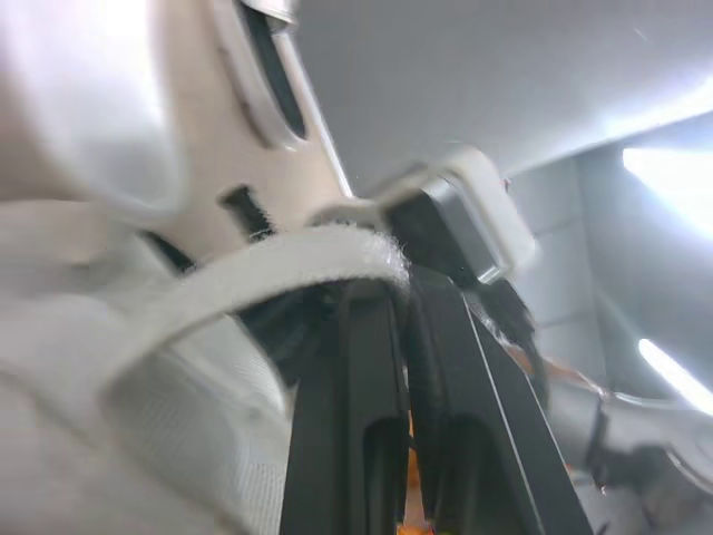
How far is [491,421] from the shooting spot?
59 mm

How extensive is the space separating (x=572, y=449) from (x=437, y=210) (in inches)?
10.57

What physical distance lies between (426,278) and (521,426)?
0.098 feet

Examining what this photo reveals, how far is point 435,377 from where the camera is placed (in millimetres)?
64

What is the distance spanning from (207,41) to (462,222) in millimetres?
314

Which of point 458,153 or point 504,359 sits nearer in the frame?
point 504,359

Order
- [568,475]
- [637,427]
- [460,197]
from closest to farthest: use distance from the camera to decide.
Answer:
[568,475], [460,197], [637,427]

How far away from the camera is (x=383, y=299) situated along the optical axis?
7.3 centimetres

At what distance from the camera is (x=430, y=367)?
6.5cm

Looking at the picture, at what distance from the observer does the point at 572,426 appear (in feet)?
1.06

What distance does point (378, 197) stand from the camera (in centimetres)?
16.5

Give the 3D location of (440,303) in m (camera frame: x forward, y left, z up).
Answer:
(0.074, -0.014, -0.006)

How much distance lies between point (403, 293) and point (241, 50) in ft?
1.20

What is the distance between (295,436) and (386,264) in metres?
0.03

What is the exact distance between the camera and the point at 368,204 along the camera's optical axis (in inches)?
6.65

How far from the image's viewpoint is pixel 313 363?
0.07 metres

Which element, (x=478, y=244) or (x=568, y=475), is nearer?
(x=568, y=475)

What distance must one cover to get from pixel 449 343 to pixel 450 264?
0.286 ft

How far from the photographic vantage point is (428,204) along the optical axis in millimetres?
145

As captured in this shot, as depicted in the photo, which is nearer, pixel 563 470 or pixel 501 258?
pixel 563 470

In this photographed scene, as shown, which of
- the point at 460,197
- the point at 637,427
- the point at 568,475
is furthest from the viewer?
the point at 637,427

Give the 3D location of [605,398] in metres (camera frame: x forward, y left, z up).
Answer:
(0.336, -0.190, -0.102)

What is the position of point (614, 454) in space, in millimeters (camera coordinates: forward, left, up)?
(311, -182, -135)
